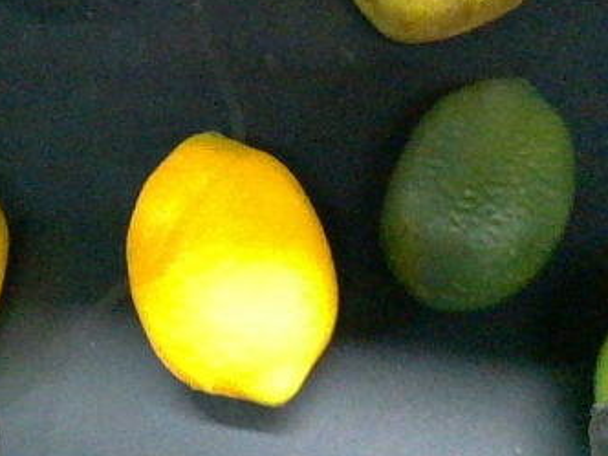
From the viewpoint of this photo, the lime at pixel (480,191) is 222 mm away.
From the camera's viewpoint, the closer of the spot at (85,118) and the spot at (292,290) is the spot at (292,290).
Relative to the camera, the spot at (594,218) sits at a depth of 262 mm.
